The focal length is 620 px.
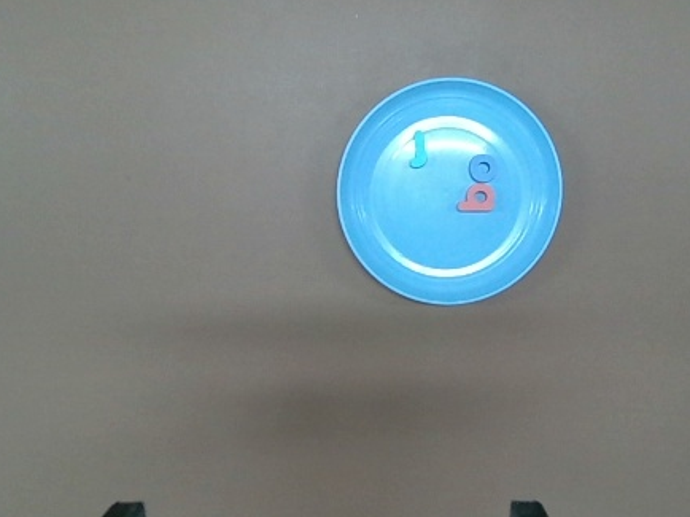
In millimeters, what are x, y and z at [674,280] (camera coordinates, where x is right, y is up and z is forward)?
(311, -21, 565)

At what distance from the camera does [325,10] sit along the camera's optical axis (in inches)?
21.52

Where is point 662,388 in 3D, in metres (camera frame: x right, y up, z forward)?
(0.306, -0.126, 0.576)

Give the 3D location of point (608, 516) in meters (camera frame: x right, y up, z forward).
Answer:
(0.262, -0.256, 0.591)

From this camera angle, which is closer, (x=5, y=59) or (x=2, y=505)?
(x=5, y=59)

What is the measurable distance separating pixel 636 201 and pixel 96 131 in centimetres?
49.6

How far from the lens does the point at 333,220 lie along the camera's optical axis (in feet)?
1.86

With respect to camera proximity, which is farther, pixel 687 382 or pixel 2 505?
pixel 2 505

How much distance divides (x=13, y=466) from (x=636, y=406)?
612 mm

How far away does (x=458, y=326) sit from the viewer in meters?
0.57

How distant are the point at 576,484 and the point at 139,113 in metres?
0.54

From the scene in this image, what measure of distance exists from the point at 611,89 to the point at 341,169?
0.25 m

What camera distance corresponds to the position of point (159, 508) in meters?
0.60

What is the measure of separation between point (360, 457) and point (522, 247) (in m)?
0.25

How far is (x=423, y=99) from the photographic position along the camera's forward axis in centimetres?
54.1

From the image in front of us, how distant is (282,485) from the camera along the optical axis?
0.60m

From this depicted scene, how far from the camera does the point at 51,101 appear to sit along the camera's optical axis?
56.4 cm

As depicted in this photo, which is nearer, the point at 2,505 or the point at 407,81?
the point at 407,81

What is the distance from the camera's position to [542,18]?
541mm

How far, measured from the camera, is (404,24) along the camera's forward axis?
0.55m

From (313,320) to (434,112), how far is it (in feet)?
0.72
